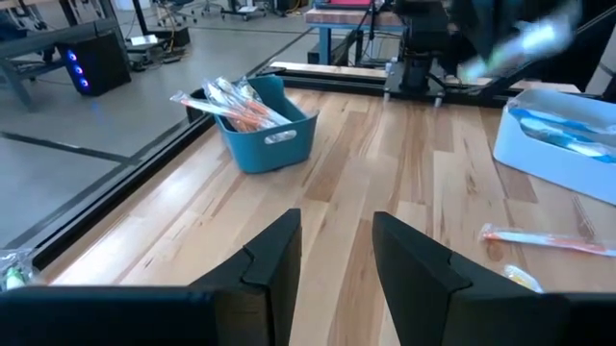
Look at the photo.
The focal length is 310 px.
Please report the distance between the lens and the spot at column 353, row 205. Use centimeters. A rough figure will do.
42
closest to cam between the spot at column 286, row 185 and the spot at column 38, row 104?
spot at column 286, row 185
How far do you reckon the spot at column 152, row 148 is from the spot at column 38, row 104 in centimeters? A rough figure will do.
167
